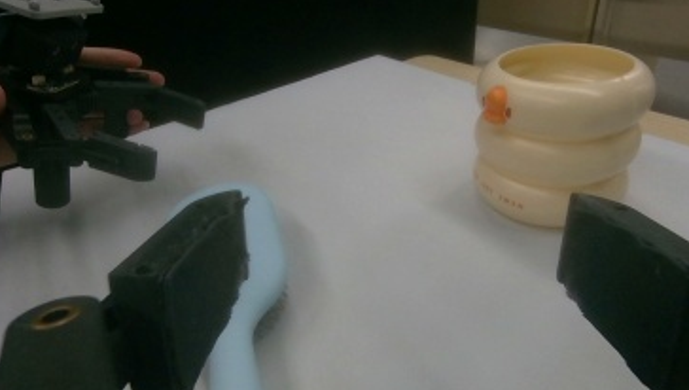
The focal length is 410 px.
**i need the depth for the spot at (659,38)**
138.3 cm

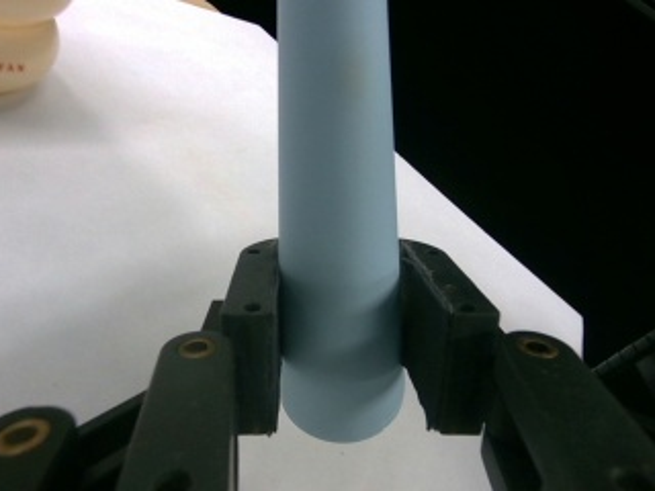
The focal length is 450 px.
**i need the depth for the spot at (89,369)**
13.6 cm

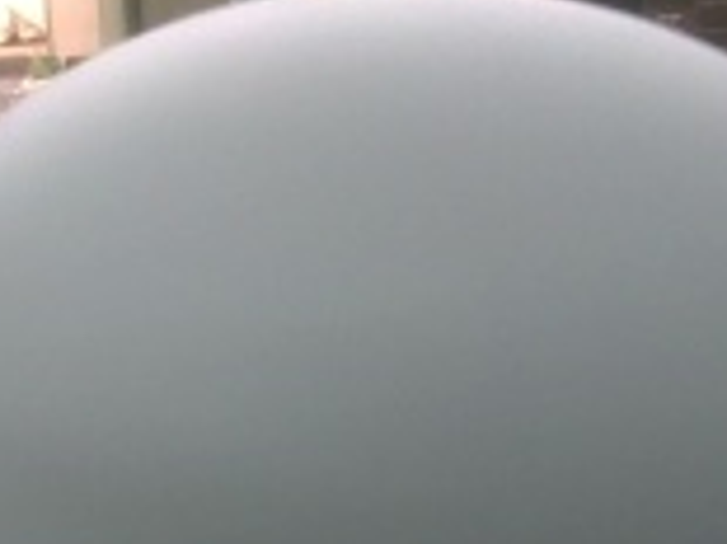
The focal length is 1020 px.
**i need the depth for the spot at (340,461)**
6.0 cm

